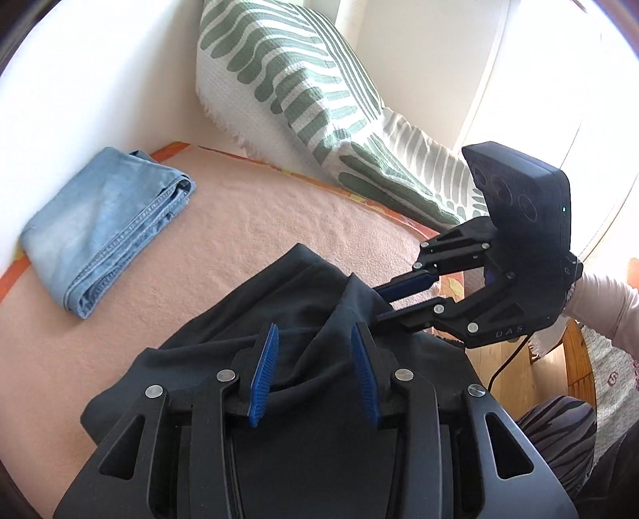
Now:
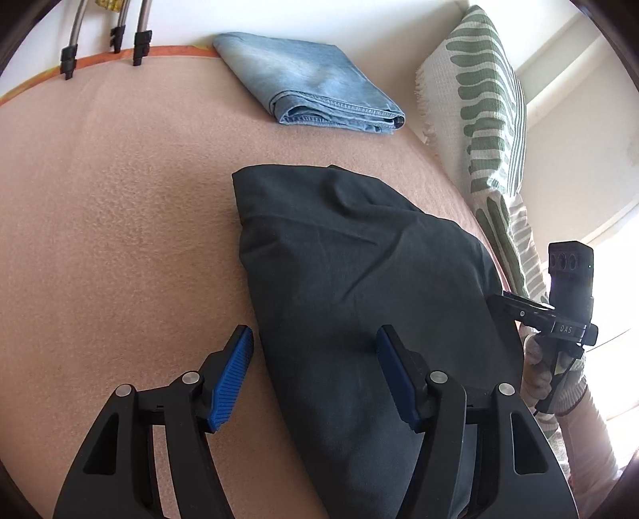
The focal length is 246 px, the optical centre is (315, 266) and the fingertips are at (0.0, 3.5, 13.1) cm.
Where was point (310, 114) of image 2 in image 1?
[98, 283]
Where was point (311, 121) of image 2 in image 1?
[105, 286]
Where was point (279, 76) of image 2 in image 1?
[60, 268]
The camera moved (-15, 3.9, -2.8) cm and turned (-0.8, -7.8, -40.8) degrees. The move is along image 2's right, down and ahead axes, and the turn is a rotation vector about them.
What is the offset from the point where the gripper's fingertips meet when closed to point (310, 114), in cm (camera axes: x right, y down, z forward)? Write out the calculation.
Match in image 1: (98, 283)
Lens distortion: too large to triangulate
Estimated depth ≈ 23.7 cm
Right of the camera ≈ -0.6 cm
Down from the camera ≈ -16.9 cm
Offset = (right, down, depth) - fingertips = (-0.6, -16.9, 23.7) - (0.0, 3.5, 13.1) = (-0.6, -20.4, 10.6) cm
Between the fingers? no
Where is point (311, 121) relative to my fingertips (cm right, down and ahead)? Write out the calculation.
Match in image 1: (105, 286)
Lens distortion: too large to triangulate
Estimated depth ≈ 24.2 cm
Right of the camera ≈ -0.4 cm
Down from the camera ≈ -16.2 cm
Offset = (right, down, depth) - fingertips = (-0.4, -16.2, 24.2) - (0.0, 3.5, 13.1) = (-0.4, -19.7, 11.1) cm
Between the fingers? no
